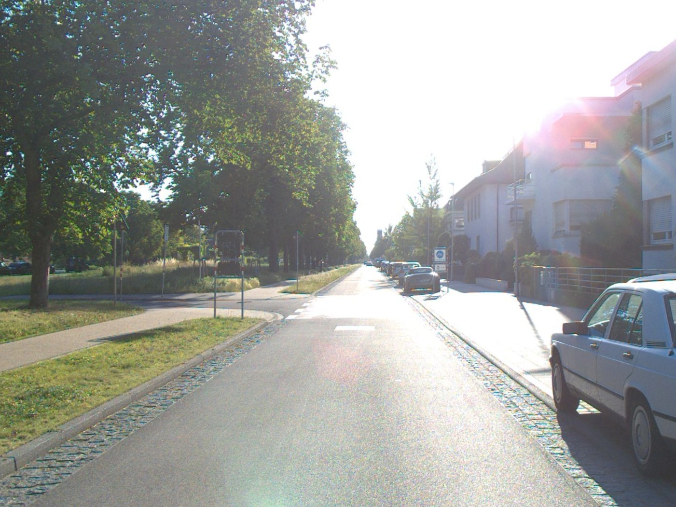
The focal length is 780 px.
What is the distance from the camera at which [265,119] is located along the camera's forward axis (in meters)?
18.2

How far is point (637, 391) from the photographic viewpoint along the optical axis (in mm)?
6038

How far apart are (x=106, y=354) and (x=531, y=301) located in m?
17.6

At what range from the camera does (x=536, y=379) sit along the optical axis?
10298 millimetres

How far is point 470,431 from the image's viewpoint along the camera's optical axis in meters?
7.13

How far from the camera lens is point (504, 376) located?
1075 cm

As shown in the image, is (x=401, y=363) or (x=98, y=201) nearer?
(x=401, y=363)

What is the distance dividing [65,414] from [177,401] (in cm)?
141

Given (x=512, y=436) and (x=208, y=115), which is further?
(x=208, y=115)

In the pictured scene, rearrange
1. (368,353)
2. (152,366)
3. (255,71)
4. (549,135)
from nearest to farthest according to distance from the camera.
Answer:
(152,366)
(368,353)
(255,71)
(549,135)

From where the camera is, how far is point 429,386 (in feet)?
32.2

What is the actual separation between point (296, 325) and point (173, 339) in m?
4.80

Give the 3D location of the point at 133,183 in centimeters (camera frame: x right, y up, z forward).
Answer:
(-570, 188, 2221)

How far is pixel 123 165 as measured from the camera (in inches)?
872

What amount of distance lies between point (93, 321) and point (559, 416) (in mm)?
13262

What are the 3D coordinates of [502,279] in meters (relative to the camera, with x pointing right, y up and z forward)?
(8.15, -1.21, 38.32)

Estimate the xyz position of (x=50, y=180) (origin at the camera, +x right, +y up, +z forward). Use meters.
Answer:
(-7.62, 1.85, 21.27)

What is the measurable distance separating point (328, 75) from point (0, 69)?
25.5 ft

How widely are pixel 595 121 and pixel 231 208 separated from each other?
75.8 feet

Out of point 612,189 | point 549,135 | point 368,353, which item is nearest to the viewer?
point 368,353

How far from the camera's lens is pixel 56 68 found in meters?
19.2

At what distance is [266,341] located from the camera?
15847 mm

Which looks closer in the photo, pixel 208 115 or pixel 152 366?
pixel 152 366
